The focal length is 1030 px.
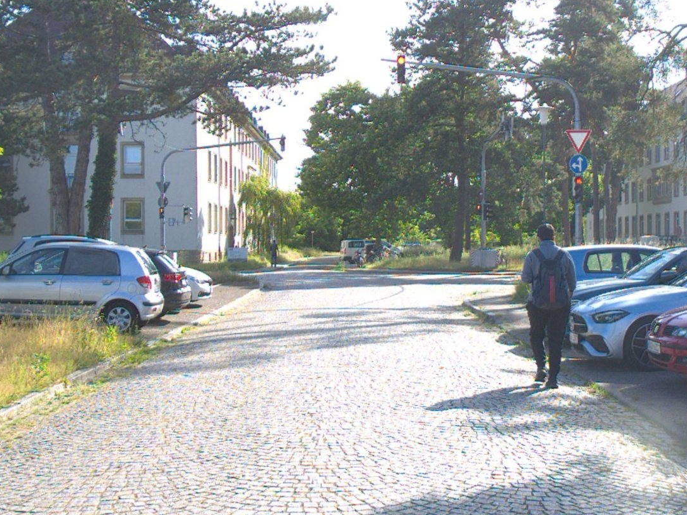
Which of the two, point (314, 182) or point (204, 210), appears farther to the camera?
point (314, 182)

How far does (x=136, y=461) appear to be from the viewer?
7.40 metres

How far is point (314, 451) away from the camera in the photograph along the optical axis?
24.7 ft

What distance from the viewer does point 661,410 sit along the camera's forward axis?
9727 millimetres

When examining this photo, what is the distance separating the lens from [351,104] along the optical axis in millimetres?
74764

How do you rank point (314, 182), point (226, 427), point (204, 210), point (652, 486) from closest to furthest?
point (652, 486) < point (226, 427) < point (204, 210) < point (314, 182)

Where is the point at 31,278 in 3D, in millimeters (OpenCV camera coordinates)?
(-5250, 338, 17428)

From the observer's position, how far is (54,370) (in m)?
11.8

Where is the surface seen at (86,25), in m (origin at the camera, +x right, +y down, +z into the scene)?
(-8.57, -7.39, 34.33)

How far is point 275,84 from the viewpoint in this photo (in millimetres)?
34961

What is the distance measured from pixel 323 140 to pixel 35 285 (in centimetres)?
6132

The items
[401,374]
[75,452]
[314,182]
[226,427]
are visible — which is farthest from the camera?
[314,182]

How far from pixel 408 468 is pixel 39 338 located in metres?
8.65

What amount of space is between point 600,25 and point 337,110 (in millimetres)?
24260

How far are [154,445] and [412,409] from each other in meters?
2.63

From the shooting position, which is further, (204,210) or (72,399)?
(204,210)

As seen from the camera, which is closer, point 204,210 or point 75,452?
point 75,452

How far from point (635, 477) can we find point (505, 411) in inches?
99.5

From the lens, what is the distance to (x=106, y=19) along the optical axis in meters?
35.2

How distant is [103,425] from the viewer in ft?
29.5

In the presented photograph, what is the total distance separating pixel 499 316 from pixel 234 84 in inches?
709

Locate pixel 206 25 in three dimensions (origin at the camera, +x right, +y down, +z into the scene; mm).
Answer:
(-5424, -8789, 40850)

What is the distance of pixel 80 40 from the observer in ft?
122
